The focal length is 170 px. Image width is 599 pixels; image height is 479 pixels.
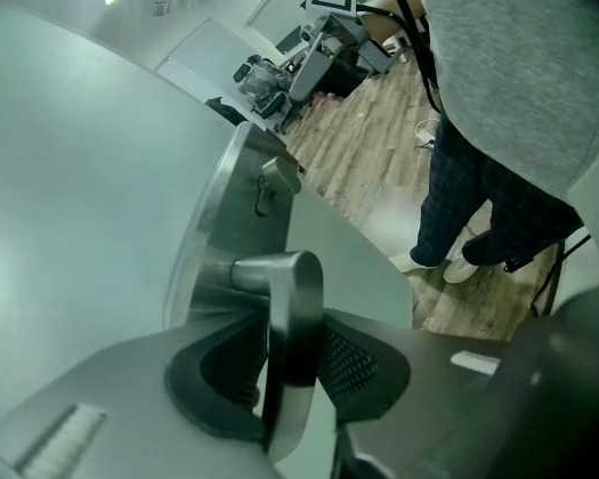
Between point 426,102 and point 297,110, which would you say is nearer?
point 426,102

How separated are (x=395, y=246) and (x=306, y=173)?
1.161 meters

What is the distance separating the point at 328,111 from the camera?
6.021 feet

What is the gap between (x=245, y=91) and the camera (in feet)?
6.839

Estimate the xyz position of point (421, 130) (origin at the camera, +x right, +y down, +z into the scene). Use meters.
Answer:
(0.913, -0.776, 0.978)

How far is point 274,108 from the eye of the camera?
213.1 centimetres

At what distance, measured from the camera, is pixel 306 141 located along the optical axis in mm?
1909

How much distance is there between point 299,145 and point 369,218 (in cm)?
144.3

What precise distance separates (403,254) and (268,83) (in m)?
2.902

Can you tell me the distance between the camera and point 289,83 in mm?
1919

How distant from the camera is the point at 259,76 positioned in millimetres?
1895

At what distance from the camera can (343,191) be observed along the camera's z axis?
1.315 meters

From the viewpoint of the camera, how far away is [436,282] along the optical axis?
74.9cm

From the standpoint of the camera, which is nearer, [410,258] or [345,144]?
[410,258]

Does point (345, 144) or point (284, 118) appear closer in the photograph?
point (345, 144)

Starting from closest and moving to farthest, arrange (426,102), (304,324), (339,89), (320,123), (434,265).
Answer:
(304,324) < (339,89) < (434,265) < (426,102) < (320,123)

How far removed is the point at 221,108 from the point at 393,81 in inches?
68.78

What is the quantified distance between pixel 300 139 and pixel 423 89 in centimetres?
149.4

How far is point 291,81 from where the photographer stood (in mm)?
1878

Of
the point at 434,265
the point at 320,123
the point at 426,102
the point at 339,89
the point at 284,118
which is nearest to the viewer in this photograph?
the point at 339,89

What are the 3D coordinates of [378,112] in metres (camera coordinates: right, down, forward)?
(0.763, -1.176, 1.299)

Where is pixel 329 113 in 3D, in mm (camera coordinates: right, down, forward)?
(392, -1555, 1803)

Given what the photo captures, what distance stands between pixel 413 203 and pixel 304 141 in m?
1.554
